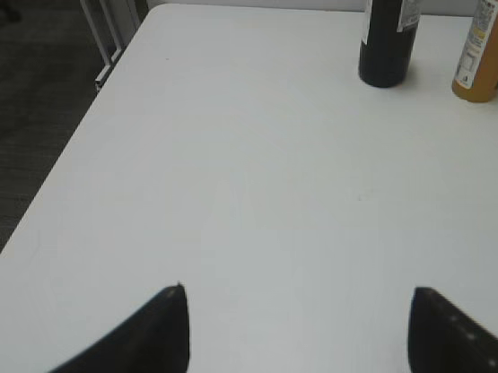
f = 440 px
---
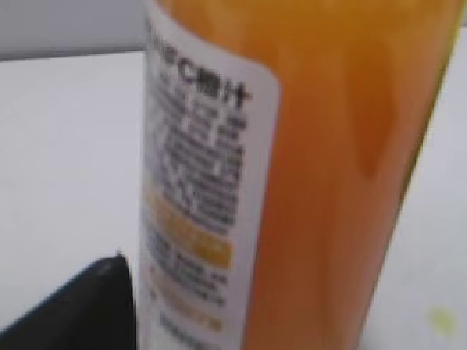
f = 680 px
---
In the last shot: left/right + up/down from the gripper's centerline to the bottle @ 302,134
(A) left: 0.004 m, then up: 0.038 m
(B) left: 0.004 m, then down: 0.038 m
(A) left: 0.004 m, then up: 0.038 m
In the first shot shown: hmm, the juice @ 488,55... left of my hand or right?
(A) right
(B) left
(A) right
